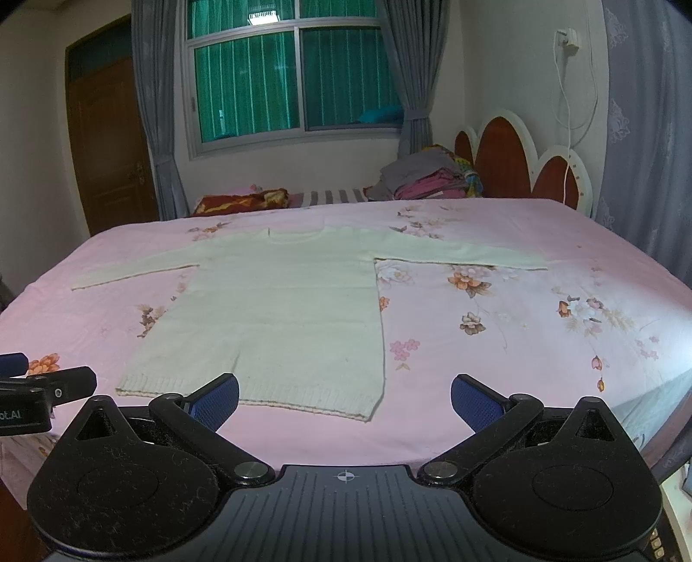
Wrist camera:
Operator: The spot at (334, 424) nearer to the lens than the spot at (96, 176)?
A: No
B: Yes
Robot: B
Operator: Roughly how far is the spot at (373, 439) from the spot at (560, 126) in the actual scene?
A: 148 cm
B: 89 cm
C: 53 cm
Robot: A
Operator: distance camera the spot at (557, 285)
A: 30 cm
B: 17 cm
C: 51 cm
Robot: C
